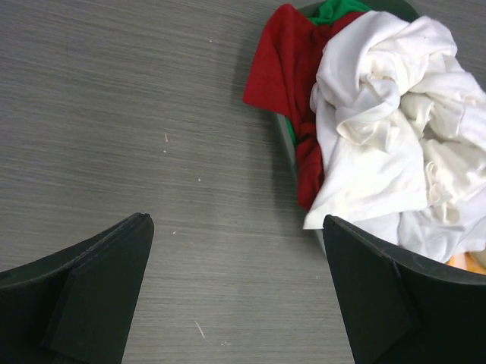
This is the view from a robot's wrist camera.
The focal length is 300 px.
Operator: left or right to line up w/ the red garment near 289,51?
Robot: right
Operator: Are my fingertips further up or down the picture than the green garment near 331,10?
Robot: down
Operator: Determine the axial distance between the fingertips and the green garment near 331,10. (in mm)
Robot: 324 mm
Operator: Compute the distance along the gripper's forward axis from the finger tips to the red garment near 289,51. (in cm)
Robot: 25.0 cm
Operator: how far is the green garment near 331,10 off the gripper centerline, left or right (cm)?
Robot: 11.7 cm to the right
